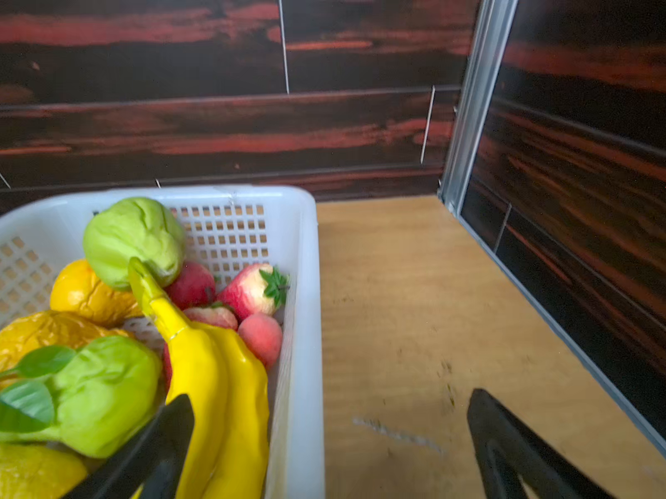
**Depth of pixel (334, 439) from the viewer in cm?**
around 19.7 centimeters

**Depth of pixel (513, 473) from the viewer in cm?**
around 7.7 centimeters

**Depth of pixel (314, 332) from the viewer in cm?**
around 13.4 centimeters

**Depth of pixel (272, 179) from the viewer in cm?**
around 47.3 centimeters

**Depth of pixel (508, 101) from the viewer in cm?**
around 37.8 centimeters

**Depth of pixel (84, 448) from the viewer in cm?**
around 14.0 centimeters

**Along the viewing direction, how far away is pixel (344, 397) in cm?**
around 21.9 centimeters

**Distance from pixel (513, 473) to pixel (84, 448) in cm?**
around 19.0 centimeters

